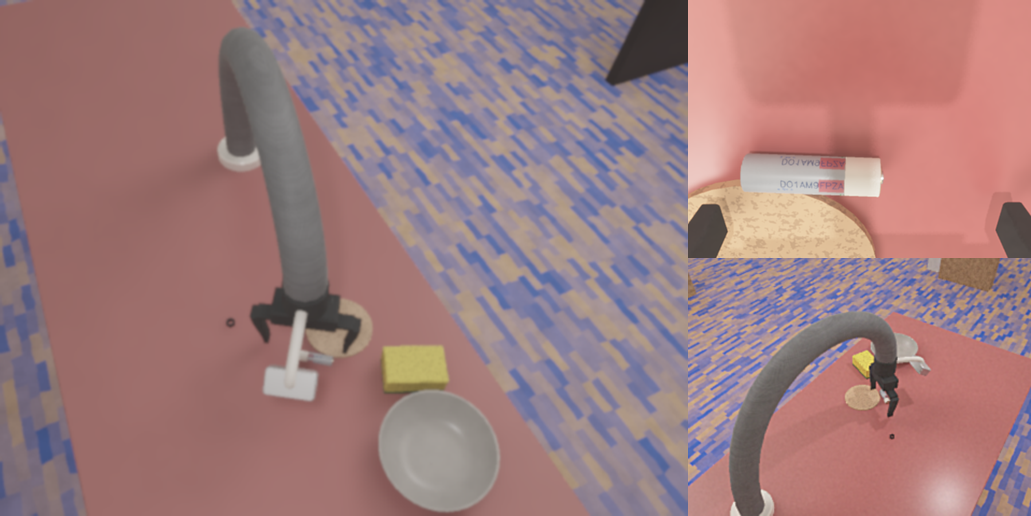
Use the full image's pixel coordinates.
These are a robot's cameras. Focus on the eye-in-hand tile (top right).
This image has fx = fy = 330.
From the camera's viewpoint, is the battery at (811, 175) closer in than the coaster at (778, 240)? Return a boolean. true
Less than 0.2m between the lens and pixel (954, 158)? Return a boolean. true
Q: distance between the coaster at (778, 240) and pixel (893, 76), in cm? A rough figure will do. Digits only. 9
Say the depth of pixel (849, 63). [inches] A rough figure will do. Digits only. 4
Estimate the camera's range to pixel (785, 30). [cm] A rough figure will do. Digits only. 10
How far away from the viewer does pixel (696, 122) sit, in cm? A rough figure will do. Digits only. 12
